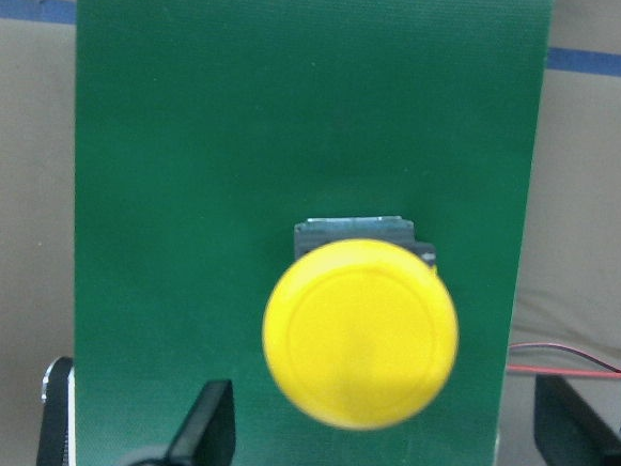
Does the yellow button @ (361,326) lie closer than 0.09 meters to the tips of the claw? Yep.
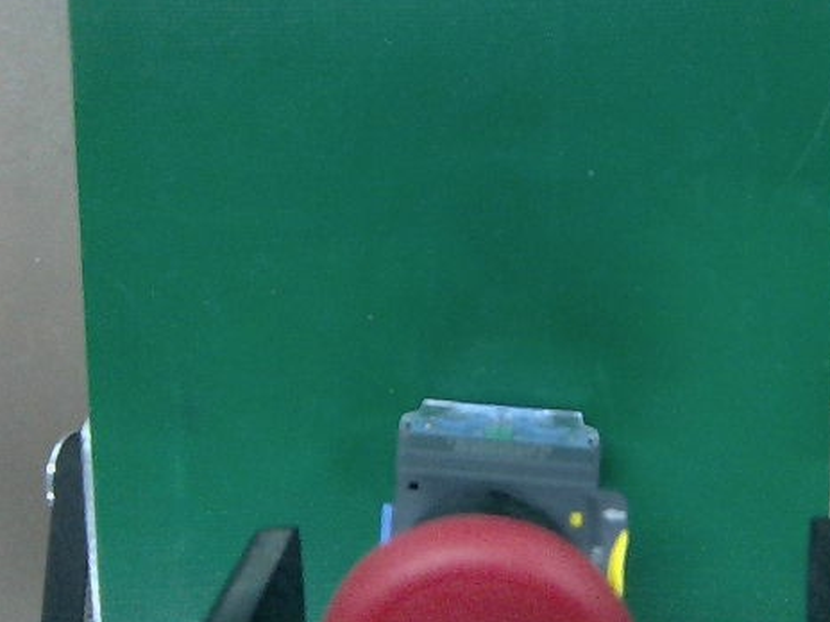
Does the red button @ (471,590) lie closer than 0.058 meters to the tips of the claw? Yep.
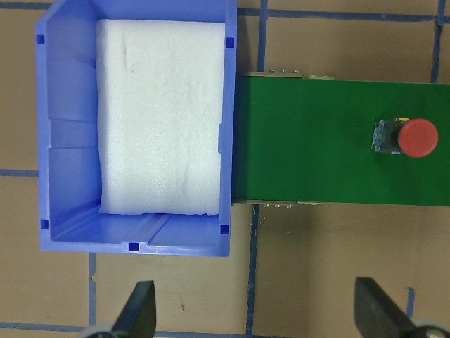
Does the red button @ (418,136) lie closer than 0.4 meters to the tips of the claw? Yep.
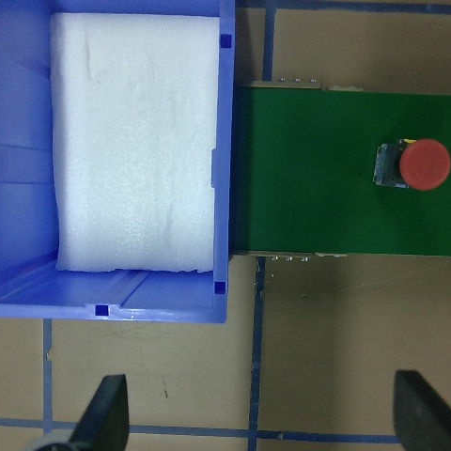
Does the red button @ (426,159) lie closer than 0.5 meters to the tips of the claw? Yep.
